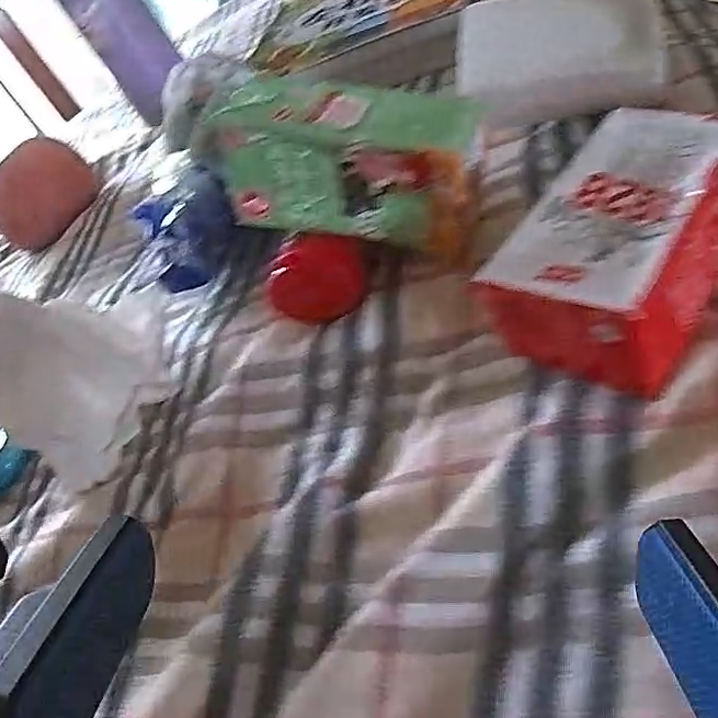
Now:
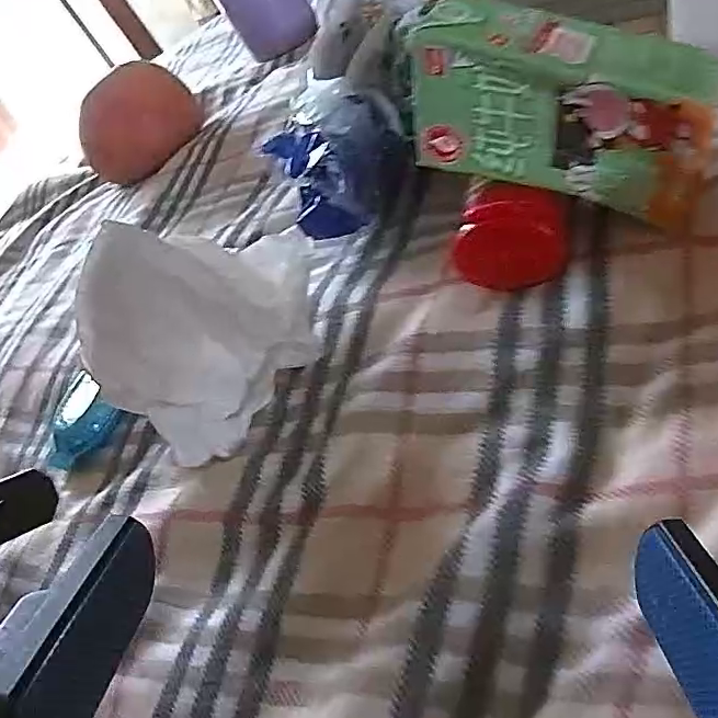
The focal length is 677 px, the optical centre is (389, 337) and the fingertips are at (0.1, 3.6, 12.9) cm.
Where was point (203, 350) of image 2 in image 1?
[80, 395]
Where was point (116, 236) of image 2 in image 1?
[4, 306]
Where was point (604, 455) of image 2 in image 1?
[387, 452]
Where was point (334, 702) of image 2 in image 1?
[173, 664]
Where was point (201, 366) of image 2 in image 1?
[79, 409]
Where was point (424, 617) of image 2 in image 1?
[237, 590]
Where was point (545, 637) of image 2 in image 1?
[331, 601]
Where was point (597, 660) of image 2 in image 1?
[365, 615]
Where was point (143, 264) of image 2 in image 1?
[27, 328]
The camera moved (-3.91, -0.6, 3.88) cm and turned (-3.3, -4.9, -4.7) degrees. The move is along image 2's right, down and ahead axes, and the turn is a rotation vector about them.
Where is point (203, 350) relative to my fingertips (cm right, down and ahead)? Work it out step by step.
Same point in image 1: (80, 395)
Lens distortion: too large to triangulate
Depth by eye ~ 20.8 cm
Right of the camera ~ -5.9 cm
Down from the camera ~ 0.4 cm
From the fingertips = (right, down, depth) - fingertips = (-5.9, 0.4, 20.8) - (0.1, 3.6, 12.9) = (-6.0, -3.2, 7.9) cm
Between the fingers? no
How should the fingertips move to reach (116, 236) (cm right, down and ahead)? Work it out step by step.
Same point in image 1: (4, 306)
Lens distortion: too large to triangulate
Depth by eye ~ 18.9 cm
Right of the camera ~ -8.1 cm
Down from the camera ~ -3.0 cm
From the fingertips = (right, down, depth) - fingertips = (-8.1, -3.0, 18.9) - (0.1, 3.6, 12.9) = (-8.2, -6.6, 6.0) cm
Between the fingers? no
